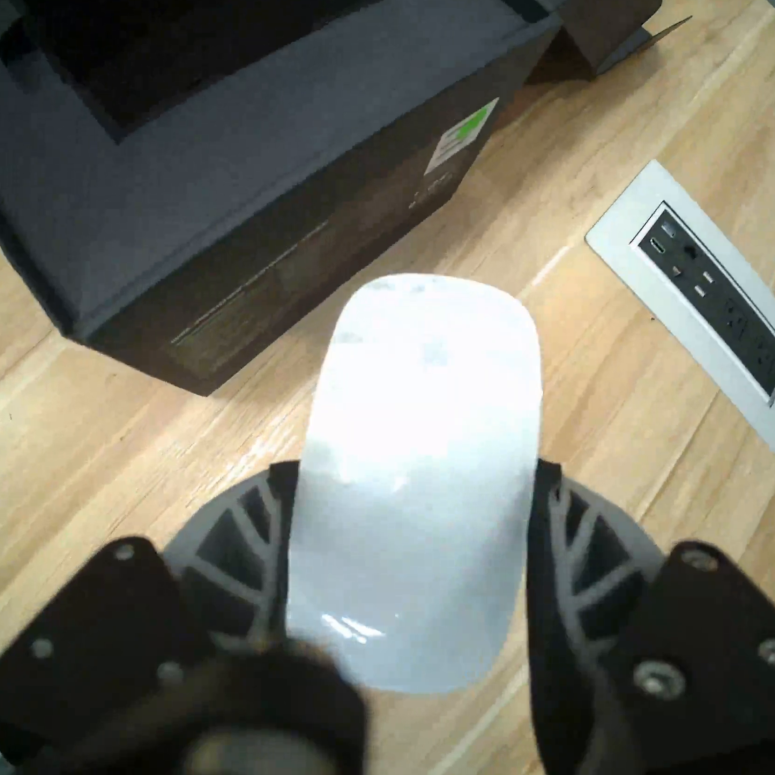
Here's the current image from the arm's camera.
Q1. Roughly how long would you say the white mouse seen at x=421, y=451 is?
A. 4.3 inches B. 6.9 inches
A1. A. 4.3 inches

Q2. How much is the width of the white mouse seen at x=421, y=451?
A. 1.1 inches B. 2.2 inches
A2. B. 2.2 inches

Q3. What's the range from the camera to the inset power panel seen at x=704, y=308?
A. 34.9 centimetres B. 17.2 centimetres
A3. A. 34.9 centimetres

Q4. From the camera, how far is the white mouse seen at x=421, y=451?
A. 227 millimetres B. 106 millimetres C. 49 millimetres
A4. B. 106 millimetres

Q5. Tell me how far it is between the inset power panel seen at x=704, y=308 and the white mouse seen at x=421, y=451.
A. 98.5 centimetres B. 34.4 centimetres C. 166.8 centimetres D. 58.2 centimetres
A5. B. 34.4 centimetres

